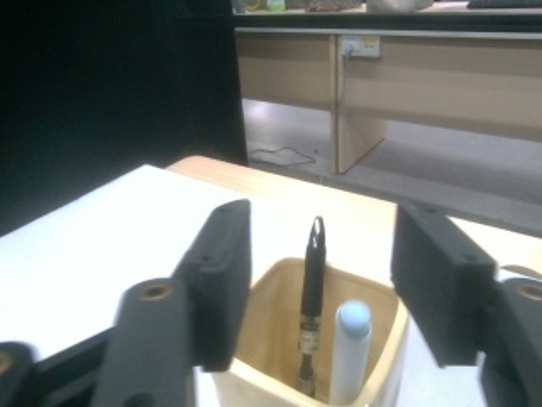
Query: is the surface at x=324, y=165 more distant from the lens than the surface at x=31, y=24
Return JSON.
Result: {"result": true}
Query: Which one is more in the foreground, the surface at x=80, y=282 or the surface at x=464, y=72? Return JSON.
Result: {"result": "surface at x=80, y=282"}
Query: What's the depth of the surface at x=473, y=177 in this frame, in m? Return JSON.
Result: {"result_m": 1.84}
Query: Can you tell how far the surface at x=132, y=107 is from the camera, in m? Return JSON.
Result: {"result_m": 1.16}
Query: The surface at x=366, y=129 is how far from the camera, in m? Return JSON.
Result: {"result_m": 2.01}
